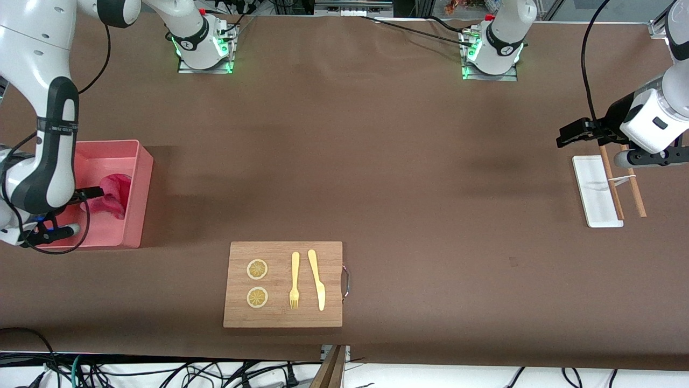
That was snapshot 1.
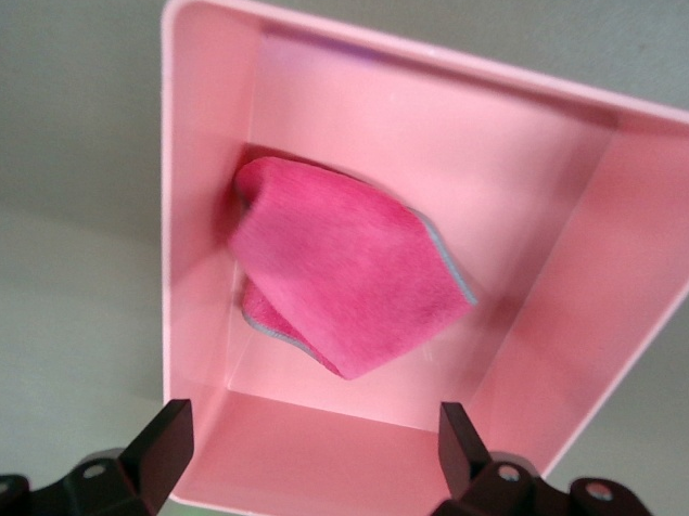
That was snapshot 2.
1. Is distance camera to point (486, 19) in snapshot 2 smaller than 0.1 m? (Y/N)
N.
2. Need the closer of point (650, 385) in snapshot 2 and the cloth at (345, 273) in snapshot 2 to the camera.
Pretty sure it's the cloth at (345, 273) in snapshot 2.
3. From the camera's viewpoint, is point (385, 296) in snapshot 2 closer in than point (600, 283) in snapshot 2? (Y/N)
N.
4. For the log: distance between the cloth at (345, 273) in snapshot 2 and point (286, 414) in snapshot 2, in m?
roughly 0.169 m
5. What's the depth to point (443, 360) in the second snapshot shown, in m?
Depth: 0.352 m.
